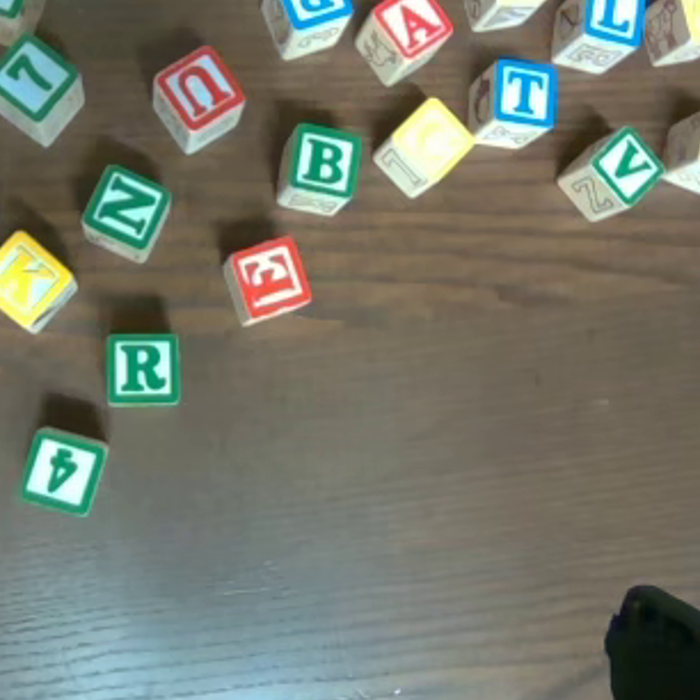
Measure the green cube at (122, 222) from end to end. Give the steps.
Physical size ≈ 3.4 cm
Endpoints: (110, 251), (143, 178)
Apparent size = √((143 − 110)² + (251 − 178)²) = 80 px
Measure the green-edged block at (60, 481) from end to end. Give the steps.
Physical size ≈ 3.2 cm
Endpoints: (52, 509), (74, 435)
Apparent size = √((74 − 52)² + (509 − 435)²) = 77 px
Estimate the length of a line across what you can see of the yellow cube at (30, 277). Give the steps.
Physical size ≈ 3.1 cm
Endpoints: (1, 310), (52, 254)
Apparent size = √((52 − 1)² + (310 − 254)²) = 76 px
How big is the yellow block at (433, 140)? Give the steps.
Physical size ≈ 2.9 cm
Endpoints: (411, 118), (456, 163)
Apparent size = √((456 − 411)² + (163 − 118)²) = 64 px
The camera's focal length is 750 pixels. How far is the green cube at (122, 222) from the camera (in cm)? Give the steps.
Depth = focal length × physical size / apparent size = 750 × 3.4 / 80 = 31.9 cm
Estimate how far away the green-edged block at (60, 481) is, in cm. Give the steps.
Depth = focal length × physical size / apparent size = 750 × 3.2 / 77 = 31.2 cm
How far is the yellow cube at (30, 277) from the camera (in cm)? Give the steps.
Depth = focal length × physical size / apparent size = 750 × 3.1 / 76 = 30.6 cm
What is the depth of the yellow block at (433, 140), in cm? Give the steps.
Depth = focal length × physical size / apparent size = 750 × 2.9 / 64 = 34.0 cm
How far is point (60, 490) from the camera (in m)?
0.306
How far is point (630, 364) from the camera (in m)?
0.380
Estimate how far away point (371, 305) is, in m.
0.361
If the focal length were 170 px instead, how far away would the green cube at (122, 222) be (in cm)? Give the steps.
Depth = focal length × physical size / apparent size = 170 × 3.4 / 80 = 7.2 cm
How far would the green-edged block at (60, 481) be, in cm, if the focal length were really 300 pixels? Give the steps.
Depth = focal length × physical size / apparent size = 300 × 3.2 / 77 = 12.5 cm
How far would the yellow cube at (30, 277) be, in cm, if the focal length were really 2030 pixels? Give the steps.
Depth = focal length × physical size / apparent size = 2030 × 3.1 / 76 = 82.8 cm
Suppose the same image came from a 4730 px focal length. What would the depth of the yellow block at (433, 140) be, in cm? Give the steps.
Depth = focal length × physical size / apparent size = 4730 × 2.9 / 64 = 214.3 cm
